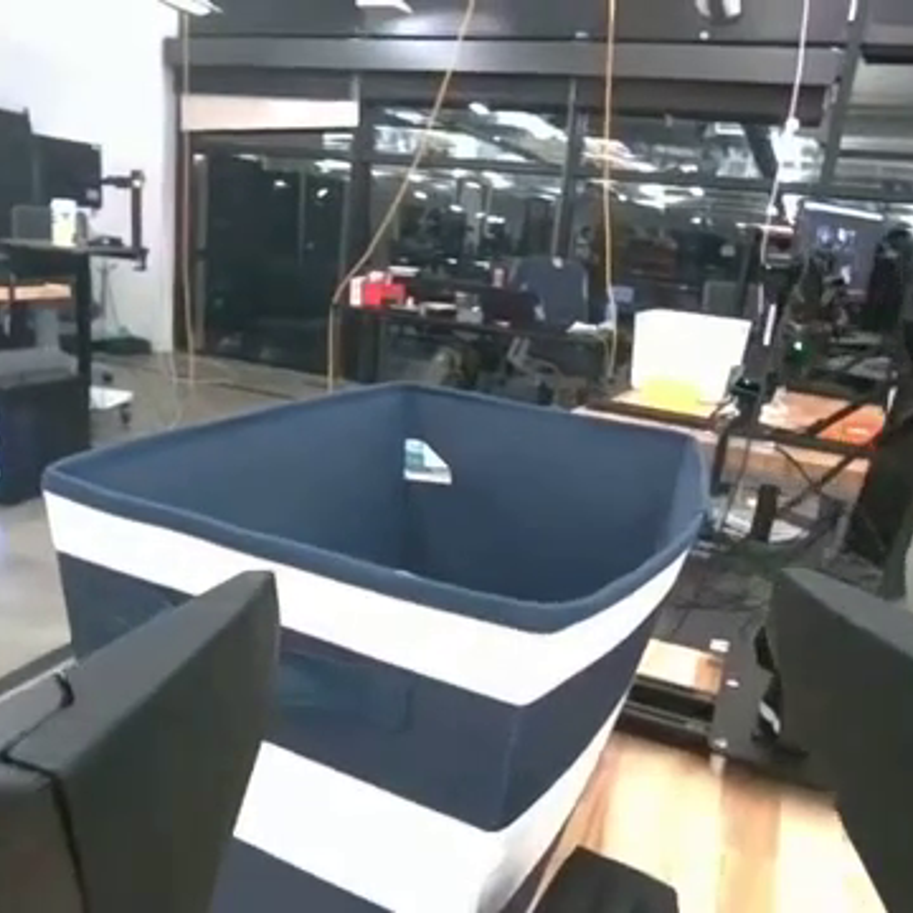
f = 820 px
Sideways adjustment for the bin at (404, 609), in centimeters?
left: 3.4cm

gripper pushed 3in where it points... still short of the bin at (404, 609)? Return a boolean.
true

